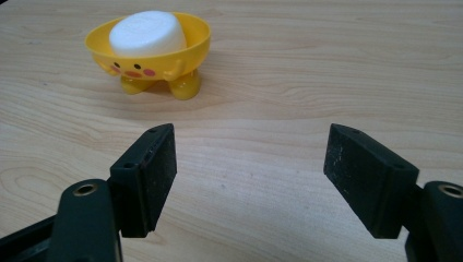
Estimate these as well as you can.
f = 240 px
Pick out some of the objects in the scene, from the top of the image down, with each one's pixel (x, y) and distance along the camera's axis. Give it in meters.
- white soap bar: [146, 33]; 0.200 m
- yellow soap dish: [179, 69]; 0.200 m

